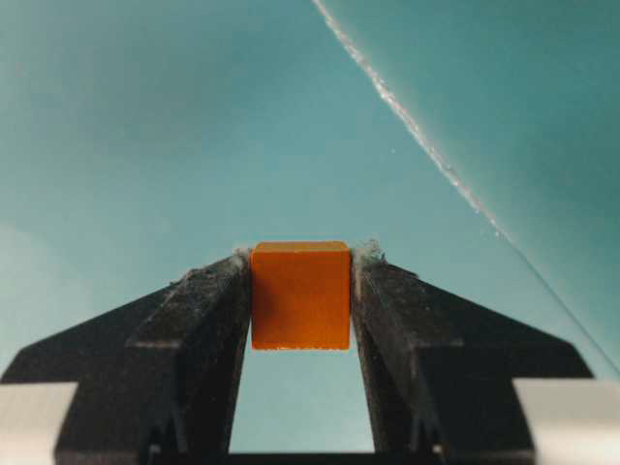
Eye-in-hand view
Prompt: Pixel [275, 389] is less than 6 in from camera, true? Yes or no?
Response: No

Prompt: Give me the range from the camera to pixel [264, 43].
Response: About 13.1 in

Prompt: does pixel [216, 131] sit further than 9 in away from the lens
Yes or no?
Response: Yes

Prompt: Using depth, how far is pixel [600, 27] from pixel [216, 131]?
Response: About 8.3 in

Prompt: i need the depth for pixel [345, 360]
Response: About 13.0 in

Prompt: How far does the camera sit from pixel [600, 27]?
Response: About 13.1 in

